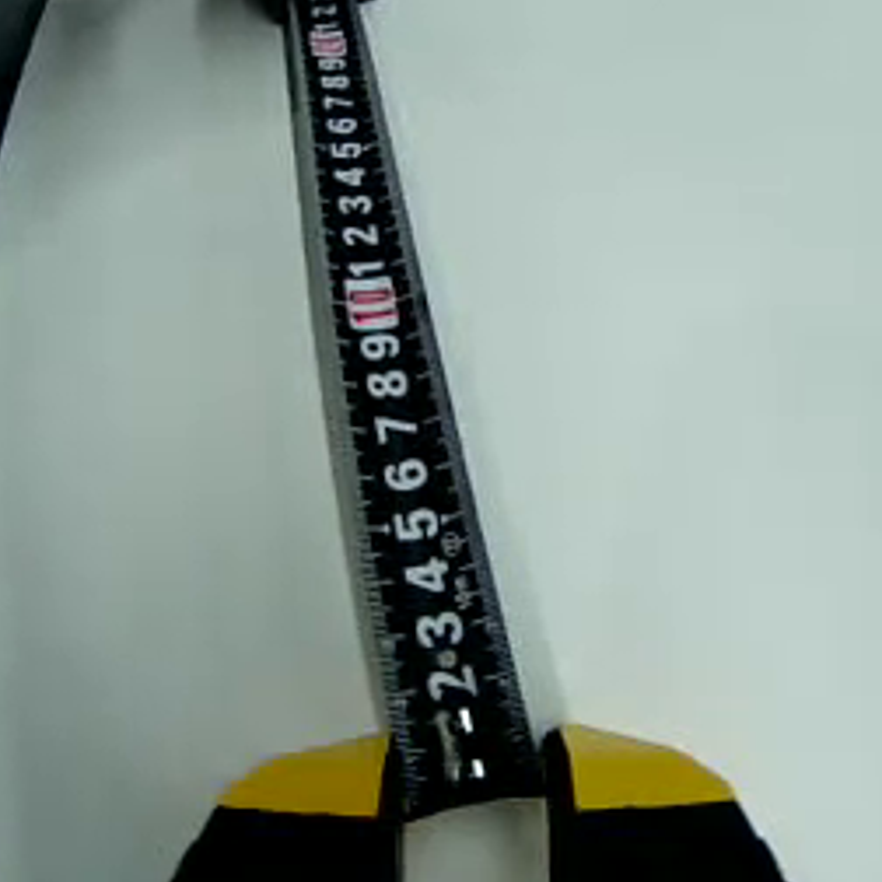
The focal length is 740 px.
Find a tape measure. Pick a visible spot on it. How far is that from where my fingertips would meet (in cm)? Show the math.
Where the fingertips would meet: pixel (501, 724), depth ≈ 12.5 cm
Tape measure: pixel (435, 624), depth ≈ 12.7 cm
Forward = object depth − fingertip depth = 12.7 − 12.5 = 0.2 cm
Right of the fingertips ≈ -1.2 cm
Down from the fingertips ≈ -1.9 cm
Straight-line distance = √(forward² + right² + down²) = √(0.2² + (-1.2)² + (-1.9)²) = 2.3 cm
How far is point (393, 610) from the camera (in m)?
0.129
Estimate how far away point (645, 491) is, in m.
0.145
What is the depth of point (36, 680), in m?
0.137
